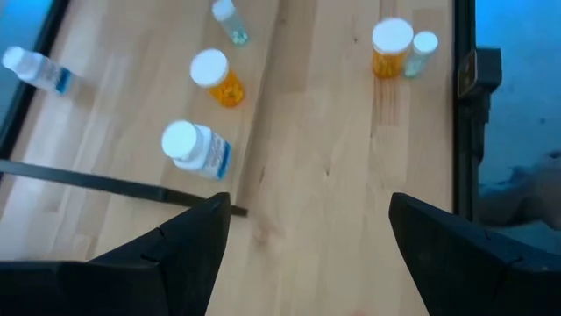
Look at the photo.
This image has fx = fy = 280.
**Question:** A lid slides in horizontally and hides the white bottle located at x=199, y=150 only after hiding the tiny bottle located at x=425, y=39. From which side of the image does it enter: right or left?
**Answer:** right

**Question:** If the tiny bottle located at x=425, y=39 were turned to face away from the white bottle located at x=199, y=150, which way would it face in the image, right or left?
**Answer:** right

